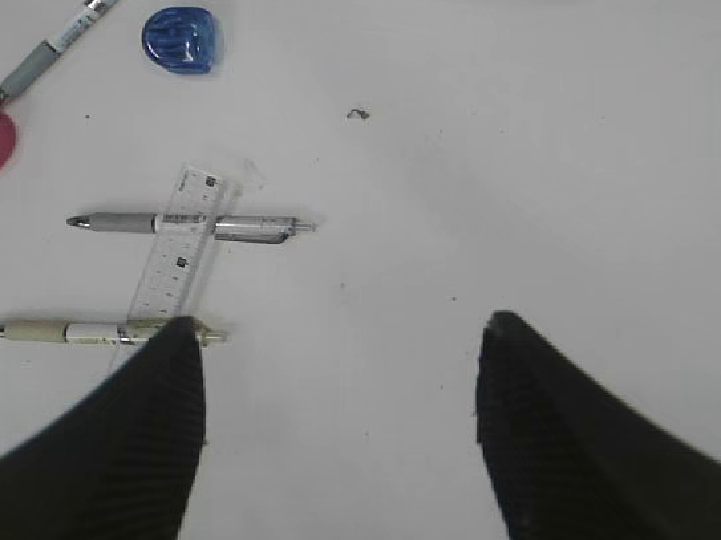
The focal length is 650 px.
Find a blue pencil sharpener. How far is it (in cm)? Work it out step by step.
Pixel: (178, 36)
Edges: (142, 40), (215, 40)
Apparent size = 215 - 142 = 73 px
Physical size ≈ 4.2 cm
Depth = focal length × physical size / apparent size = 650 × 4.2 / 73 = 37.4 cm
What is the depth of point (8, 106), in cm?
41.0
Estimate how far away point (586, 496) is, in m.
0.07
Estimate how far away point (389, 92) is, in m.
0.38
